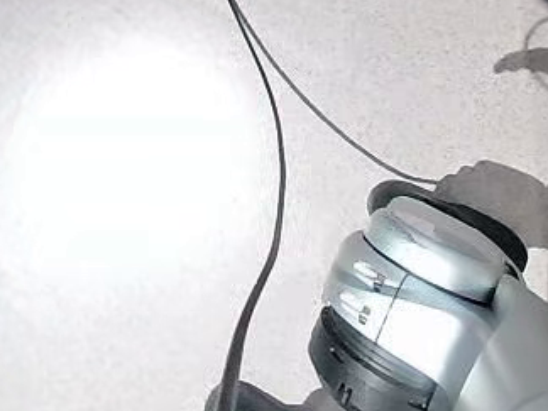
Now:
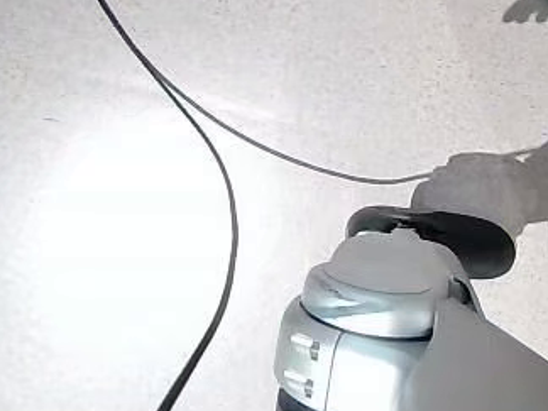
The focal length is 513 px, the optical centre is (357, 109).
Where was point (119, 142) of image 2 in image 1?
[178, 51]
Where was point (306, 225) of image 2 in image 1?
[334, 182]
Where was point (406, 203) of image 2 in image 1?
[434, 190]
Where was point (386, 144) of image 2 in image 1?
[431, 127]
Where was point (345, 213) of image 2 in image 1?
[374, 182]
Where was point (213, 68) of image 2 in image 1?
[287, 7]
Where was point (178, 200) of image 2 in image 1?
[219, 122]
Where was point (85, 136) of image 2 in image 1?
[147, 35]
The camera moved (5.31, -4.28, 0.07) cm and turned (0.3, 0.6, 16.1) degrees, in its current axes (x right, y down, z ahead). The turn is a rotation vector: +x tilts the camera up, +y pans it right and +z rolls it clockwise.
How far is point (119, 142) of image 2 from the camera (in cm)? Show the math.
In image 1: (178, 51)
Lens distortion: small
With the camera's turn undone = (178, 51) rotated by (-0.3, -0.6, -16.1) degrees = (163, 106)
Disparity in x = 163 - 119 = 44 px
Pixels from centre = 163 - 357 = -194 px
Depth = (focal length * move right - pixels from centre * move ahead) / disparity = (513 * 5.31 - (-194) * 0.07) / 44 = (2724.03 - (-13.58)) / 44 = 2737.61 / 44 = 62.2 cm
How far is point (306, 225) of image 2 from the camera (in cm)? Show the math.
In image 1: (334, 182)
Lens distortion: small
With the camera's turn undone = (334, 182) rotated by (-0.3, -0.6, -16.1) degrees = (350, 189)
Disparity in x = 350 - 306 = 44 px
Pixels from centre = 350 - 357 = -7 px
Depth = (focal length * move right - pixels from centre * move ahead) / disparity = (513 * 5.31 - (-7) * 0.07) / 44 = (2724.03 - (-0.49)) / 44 = 2724.52 / 44 = 61.9 cm
